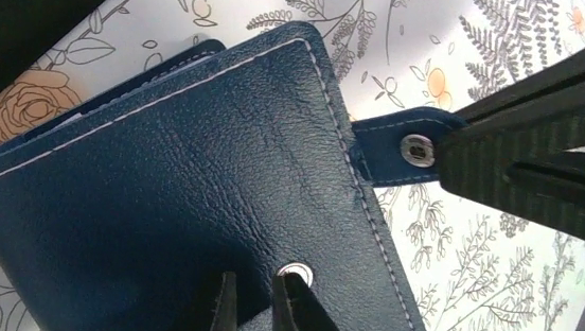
Prompt: Of the two, pixel (479,282) and pixel (390,82), which is closest to the camera? Answer in a sentence.
Response: Depth-wise, of pixel (479,282) and pixel (390,82), the nearer is pixel (390,82).

Prompt: What's the z-distance of pixel (220,311) from the camera, in inches? Answer in a sentence.
Response: Relative to the camera, pixel (220,311) sits at a depth of 3.0 in.

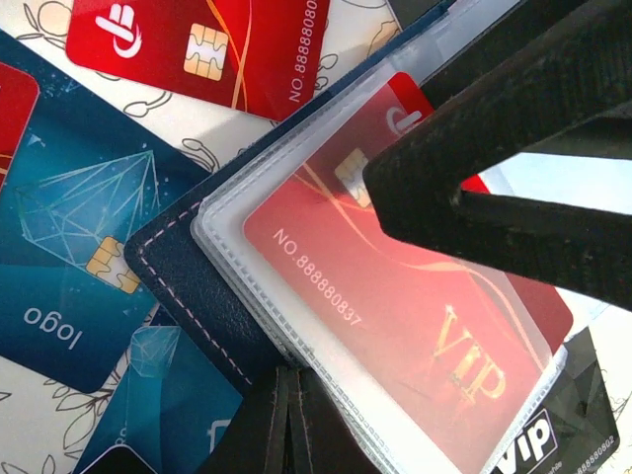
Prompt: Of the two, pixel (418,132) and pixel (339,299), which is closest to the camera? Answer in a sentence.
Response: Depth-wise, of pixel (418,132) and pixel (339,299), the nearer is pixel (418,132).

Prompt: What's the z-distance of pixel (69,84) from the camera, in inches? Answer in a sentence.
Response: Relative to the camera, pixel (69,84) sits at a depth of 3.2 in.

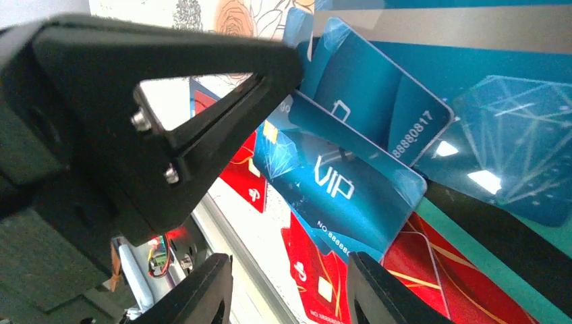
Prompt: What's the z-distance of pixel (70,82) from the camera, in inches? Answer in a sentence.
Response: Relative to the camera, pixel (70,82) sits at a depth of 2.7 in.

